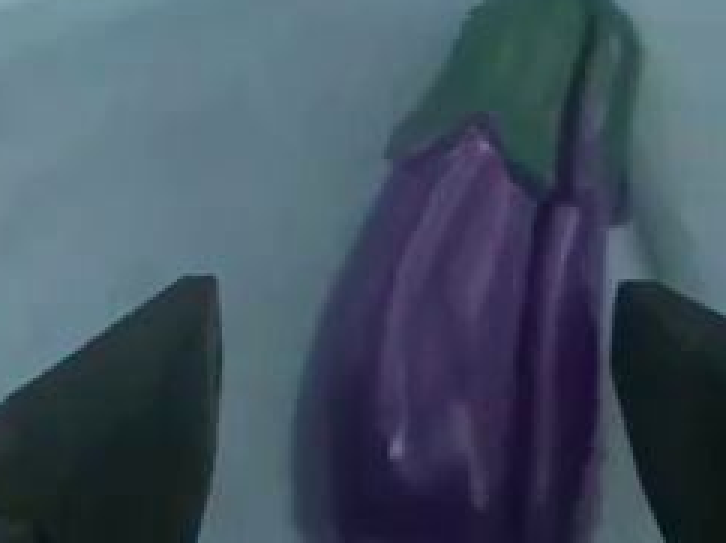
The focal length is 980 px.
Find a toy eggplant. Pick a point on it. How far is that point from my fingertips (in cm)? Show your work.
Where the fingertips would meet: pixel (439, 332), depth ≈ 10.9 cm
Toy eggplant: pixel (448, 412), depth ≈ 10.4 cm
Ahead = object depth - fingertip depth = 10.4 - 10.9 = -0.5 cm
Right of the fingertips ≈ 0.1 cm
Down from the fingertips ≈ 0.8 cm
Total distance = sqrt(ahead^2 + right^2 + down^2) = sqrt((-0.5)^2 + 0.1^2 + 0.8^2) = 0.9 cm
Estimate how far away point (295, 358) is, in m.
0.13
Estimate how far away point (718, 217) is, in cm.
13.1
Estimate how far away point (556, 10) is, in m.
0.12
